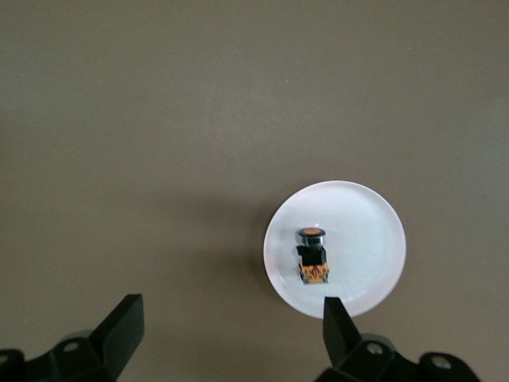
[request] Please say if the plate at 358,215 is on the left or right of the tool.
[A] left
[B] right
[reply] B
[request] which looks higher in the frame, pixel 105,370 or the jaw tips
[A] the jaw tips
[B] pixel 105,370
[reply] A
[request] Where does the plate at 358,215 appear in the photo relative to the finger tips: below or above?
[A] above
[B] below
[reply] A
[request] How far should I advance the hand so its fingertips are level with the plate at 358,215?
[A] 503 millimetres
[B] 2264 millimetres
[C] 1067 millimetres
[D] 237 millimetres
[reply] D
